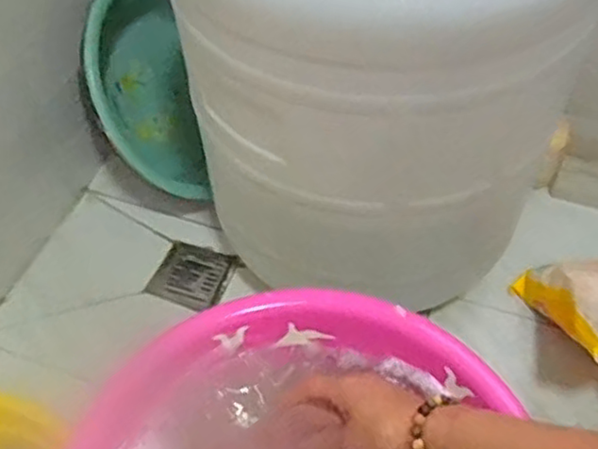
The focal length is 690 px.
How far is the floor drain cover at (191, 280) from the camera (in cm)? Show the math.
Opposite edges: (161, 263), (225, 288)
Actual size ≈ 11.2 cm
Size in pixels = sqrt((225 - 161)^2 + (288 - 263)^2) = 69 px
Depth = focal length * actual size / size in pixels = 690 * 11.2 / 69 = 112.0 cm
